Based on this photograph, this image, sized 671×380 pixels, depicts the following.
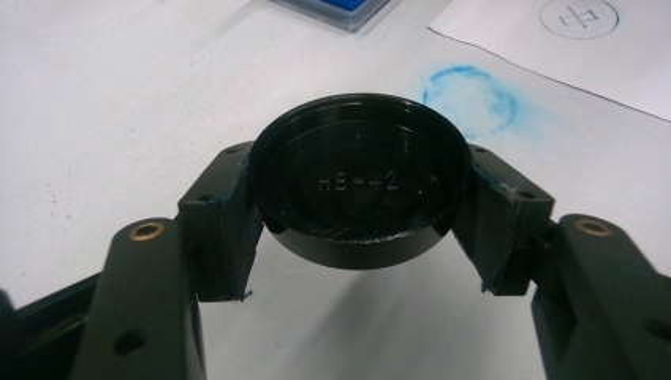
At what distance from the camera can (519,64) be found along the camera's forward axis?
182 millimetres

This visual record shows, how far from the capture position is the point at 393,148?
10.8 centimetres

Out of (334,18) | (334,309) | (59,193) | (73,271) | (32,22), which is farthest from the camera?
(32,22)

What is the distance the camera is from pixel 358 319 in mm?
128

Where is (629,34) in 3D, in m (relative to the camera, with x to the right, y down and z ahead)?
(0.158, -0.083, 0.183)

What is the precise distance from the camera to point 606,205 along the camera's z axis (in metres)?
0.138

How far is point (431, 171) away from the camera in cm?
10.2

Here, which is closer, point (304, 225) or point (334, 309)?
point (304, 225)

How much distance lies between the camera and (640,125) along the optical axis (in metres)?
0.154

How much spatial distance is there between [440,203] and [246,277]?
0.056m

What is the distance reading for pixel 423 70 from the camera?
0.189m

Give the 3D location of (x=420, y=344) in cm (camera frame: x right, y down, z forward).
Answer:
(3.1, 5.5, 12.1)

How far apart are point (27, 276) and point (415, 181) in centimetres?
17.8

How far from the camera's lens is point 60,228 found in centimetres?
16.7

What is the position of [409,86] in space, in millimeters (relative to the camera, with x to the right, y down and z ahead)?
(40, -56, 184)

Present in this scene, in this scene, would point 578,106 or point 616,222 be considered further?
point 578,106

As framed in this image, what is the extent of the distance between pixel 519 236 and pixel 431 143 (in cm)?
4.0

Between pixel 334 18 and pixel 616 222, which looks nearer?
pixel 616 222

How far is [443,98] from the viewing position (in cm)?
17.7

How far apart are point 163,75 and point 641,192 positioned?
25.8 centimetres

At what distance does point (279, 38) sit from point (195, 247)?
0.594 feet

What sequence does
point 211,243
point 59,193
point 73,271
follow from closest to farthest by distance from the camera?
1. point 211,243
2. point 73,271
3. point 59,193
